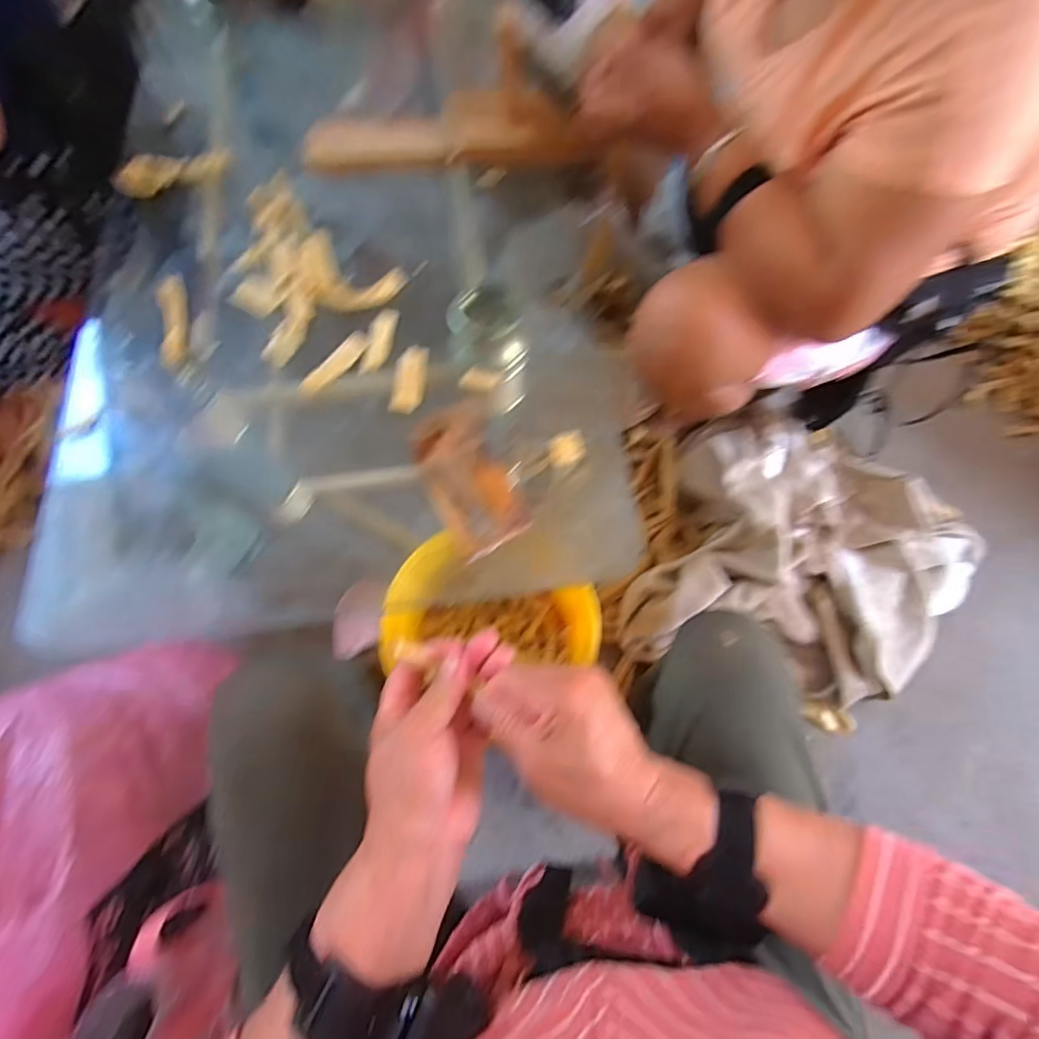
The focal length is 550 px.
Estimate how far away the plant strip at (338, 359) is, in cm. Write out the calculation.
Edges: (305, 394), (366, 337)
Actual size ≈ 7.9 cm
Size in the image = sqrt((366 - 305)^2 + (394 - 337)^2) = 83 px
Distance from the camera = focal length * actual size / size in the image = 550 * 7.9 / 83 = 52.3 cm
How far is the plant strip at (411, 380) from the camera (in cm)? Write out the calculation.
Edges: (415, 346), (403, 414)
Actual size ≈ 6.5 cm
Size in the image = sqrt((415 - 403)^2 + (414 - 346)^2) = 69 px
Distance from the camera = focal length * actual size / size in the image = 550 * 6.5 / 69 = 51.8 cm
